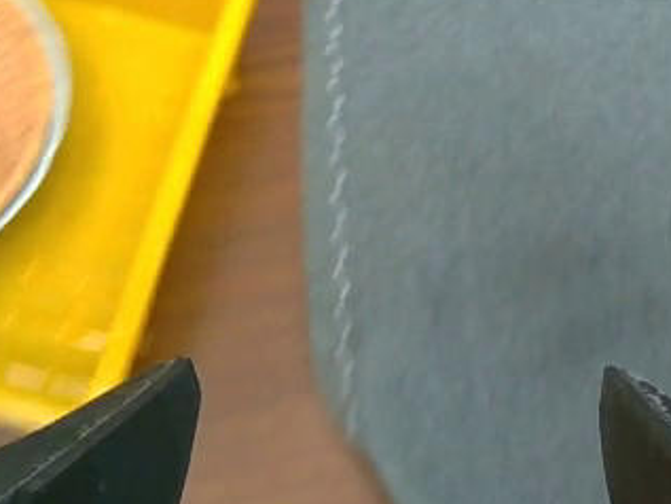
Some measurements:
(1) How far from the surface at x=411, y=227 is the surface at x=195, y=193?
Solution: roughly 12.1cm
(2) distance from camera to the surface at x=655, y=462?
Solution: roughly 11.0cm
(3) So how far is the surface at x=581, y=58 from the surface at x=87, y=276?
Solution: roughly 31.3cm
